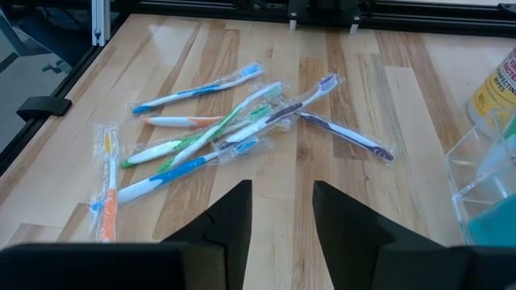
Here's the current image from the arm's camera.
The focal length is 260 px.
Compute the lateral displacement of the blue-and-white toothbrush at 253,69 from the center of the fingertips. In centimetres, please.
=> Left 1.7 cm.
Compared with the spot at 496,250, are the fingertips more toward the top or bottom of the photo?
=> Top.
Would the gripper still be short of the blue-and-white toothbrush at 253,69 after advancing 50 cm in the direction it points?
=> No.
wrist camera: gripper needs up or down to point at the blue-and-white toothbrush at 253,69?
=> Up.
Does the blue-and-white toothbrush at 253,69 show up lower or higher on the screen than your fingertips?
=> Higher.
